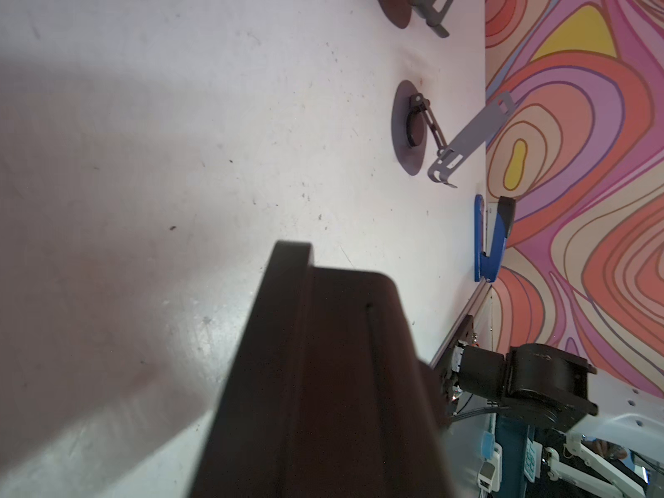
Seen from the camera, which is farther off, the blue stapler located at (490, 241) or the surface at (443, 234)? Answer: blue stapler located at (490, 241)
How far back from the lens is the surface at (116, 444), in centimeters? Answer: 10.3
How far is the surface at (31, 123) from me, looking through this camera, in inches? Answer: 3.2
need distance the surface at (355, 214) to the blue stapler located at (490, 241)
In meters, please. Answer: 0.404
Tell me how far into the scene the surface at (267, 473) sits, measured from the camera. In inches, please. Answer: 1.7
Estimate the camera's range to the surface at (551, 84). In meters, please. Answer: 0.521
